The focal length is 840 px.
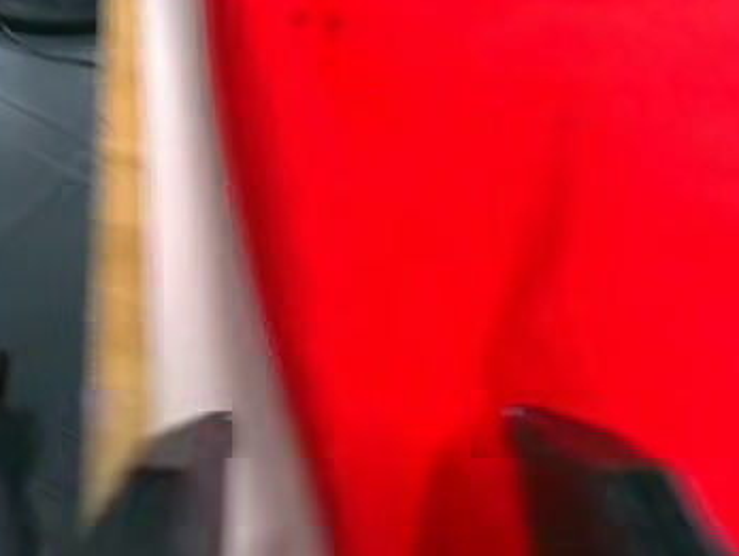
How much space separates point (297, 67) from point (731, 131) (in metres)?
0.084

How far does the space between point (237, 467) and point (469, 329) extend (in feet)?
0.127

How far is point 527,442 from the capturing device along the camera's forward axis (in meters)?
0.089

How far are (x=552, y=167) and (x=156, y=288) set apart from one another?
0.070 meters

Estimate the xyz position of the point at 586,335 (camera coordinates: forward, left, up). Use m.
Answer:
(0.121, -0.031, -0.008)

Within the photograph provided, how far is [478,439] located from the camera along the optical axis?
10.8cm

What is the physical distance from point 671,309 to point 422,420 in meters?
0.044

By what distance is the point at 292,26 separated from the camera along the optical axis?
15.7cm

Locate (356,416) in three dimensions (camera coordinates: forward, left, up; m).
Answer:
(0.106, 0.002, -0.018)

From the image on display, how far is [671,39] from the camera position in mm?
185

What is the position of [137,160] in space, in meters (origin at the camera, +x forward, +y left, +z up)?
(0.155, 0.043, 0.022)

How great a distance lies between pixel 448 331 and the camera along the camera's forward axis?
121 millimetres

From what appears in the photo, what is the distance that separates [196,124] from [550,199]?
71 mm

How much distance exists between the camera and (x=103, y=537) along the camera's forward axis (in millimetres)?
69

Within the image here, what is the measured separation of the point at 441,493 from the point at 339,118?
7.2cm

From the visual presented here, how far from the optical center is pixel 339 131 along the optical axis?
145mm

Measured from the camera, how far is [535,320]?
0.123 m

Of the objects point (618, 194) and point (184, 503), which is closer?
point (184, 503)

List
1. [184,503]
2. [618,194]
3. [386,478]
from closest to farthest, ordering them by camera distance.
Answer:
[184,503]
[386,478]
[618,194]

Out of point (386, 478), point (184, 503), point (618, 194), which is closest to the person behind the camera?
point (184, 503)

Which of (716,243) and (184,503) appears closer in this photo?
(184,503)

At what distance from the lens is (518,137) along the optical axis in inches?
5.97

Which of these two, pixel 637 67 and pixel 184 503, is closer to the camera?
pixel 184 503
